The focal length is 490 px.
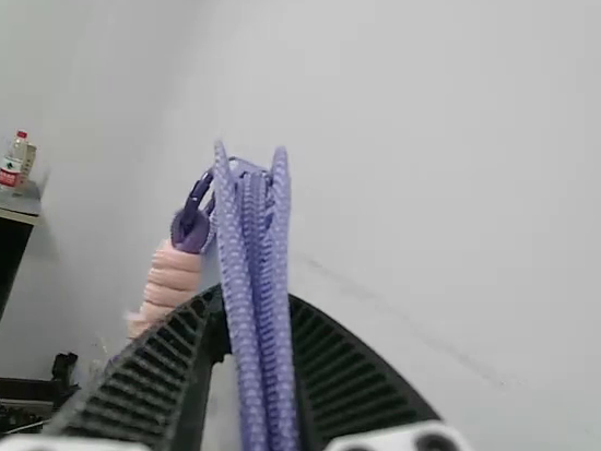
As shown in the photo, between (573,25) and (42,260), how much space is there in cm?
142.9

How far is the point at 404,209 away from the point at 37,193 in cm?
122.7

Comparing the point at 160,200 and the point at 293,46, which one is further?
the point at 160,200

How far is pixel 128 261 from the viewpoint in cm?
129.3

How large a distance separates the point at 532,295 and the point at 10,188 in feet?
4.826

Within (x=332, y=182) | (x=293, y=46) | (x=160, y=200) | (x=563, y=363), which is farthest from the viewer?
(x=160, y=200)

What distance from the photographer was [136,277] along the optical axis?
4.061 feet

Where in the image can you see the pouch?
(256, 270)

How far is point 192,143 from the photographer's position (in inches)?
46.01

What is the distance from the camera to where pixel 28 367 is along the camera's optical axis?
1.458 meters

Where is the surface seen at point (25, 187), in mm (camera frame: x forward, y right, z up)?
(1468, -833, 116)

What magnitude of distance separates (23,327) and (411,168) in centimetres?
131.8

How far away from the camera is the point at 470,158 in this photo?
0.575 metres

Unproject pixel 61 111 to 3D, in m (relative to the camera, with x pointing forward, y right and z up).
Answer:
(1.414, -0.699, 0.333)

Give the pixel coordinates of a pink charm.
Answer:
[165,286]

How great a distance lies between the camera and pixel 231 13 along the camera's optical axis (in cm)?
116.9

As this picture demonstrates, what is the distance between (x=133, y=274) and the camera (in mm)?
1248

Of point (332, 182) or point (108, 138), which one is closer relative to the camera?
point (332, 182)

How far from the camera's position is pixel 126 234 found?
1.337m
